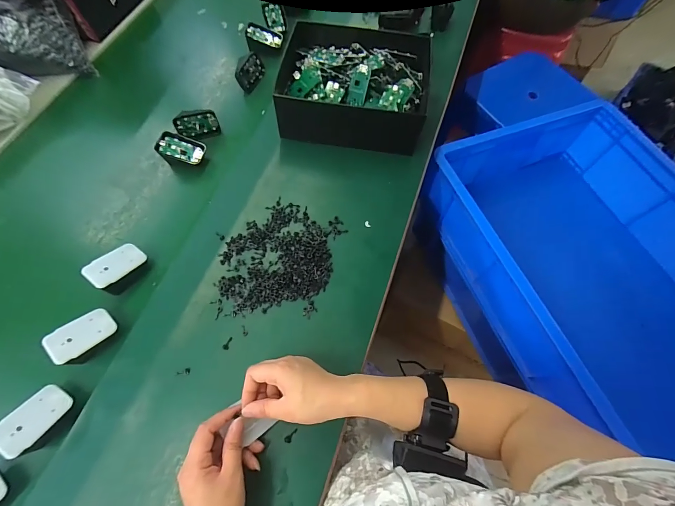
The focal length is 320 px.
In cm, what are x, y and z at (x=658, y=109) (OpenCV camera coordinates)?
(117.0, -52.3, 119.1)

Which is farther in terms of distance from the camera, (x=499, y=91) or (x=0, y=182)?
(x=499, y=91)

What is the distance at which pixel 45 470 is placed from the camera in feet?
1.137

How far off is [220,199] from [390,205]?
0.270 meters

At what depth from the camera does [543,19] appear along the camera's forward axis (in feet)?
3.365

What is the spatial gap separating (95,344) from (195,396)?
13.8 cm

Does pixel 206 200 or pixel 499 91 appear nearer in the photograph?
pixel 206 200

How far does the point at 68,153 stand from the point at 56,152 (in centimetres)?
1.7

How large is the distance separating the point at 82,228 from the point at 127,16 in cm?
44.1

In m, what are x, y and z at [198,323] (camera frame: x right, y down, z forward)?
(-0.183, 0.094, 0.415)

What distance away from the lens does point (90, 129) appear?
591 mm

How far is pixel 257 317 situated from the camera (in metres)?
0.425

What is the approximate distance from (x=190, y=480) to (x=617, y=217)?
2.825 ft

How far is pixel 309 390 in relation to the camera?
1.066ft

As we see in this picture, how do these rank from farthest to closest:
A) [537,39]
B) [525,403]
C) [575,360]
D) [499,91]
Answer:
[537,39] > [499,91] > [575,360] > [525,403]

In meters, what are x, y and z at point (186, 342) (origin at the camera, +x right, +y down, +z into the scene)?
(-0.193, 0.116, 0.405)

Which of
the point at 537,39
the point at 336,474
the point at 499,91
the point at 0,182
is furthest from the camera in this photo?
the point at 537,39

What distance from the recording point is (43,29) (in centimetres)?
53.7

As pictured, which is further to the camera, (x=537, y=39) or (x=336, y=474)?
(x=537, y=39)

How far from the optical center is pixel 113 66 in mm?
619

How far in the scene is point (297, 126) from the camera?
0.523 meters

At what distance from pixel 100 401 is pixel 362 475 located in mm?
320

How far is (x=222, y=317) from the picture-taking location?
421mm
